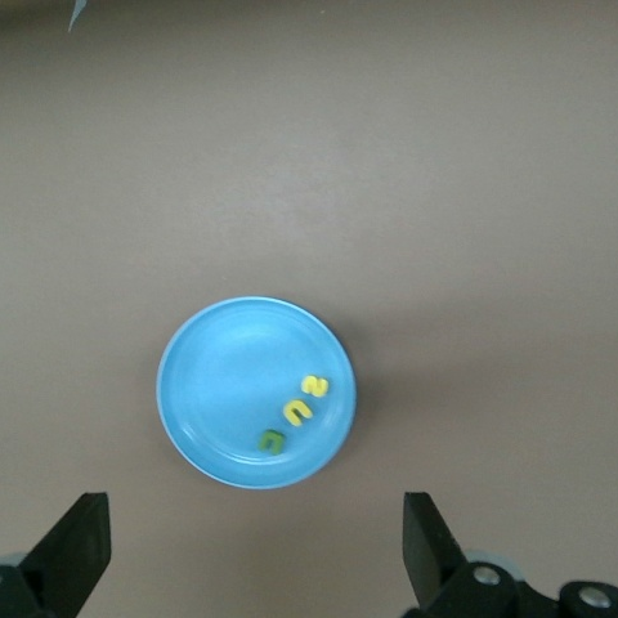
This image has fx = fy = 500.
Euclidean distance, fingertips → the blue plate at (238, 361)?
0.351m.
